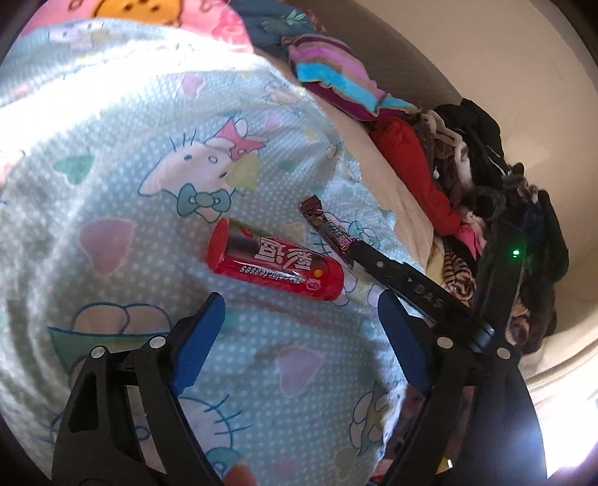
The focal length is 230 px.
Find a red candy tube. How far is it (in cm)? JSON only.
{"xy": [239, 252], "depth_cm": 11.6}
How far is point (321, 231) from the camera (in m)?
0.219
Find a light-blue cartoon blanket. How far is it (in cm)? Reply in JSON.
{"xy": [135, 134], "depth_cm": 11.9}
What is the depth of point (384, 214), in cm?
35.3
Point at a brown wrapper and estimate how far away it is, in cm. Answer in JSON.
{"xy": [339, 240], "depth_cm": 22.3}
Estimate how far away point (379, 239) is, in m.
0.281
